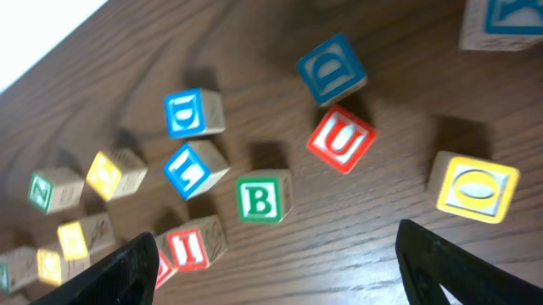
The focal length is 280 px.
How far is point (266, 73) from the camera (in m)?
0.201
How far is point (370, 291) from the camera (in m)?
0.191
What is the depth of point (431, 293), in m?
0.081
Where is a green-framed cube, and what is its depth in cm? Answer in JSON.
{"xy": [265, 185], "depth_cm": 17.7}
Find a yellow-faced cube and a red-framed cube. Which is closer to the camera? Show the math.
Yellow-faced cube: pixel (117, 170), depth ~ 21.8 cm
Red-framed cube: pixel (344, 135), depth ~ 15.8 cm
Comparison: 15.8 < 21.8
Closer to the camera: red-framed cube
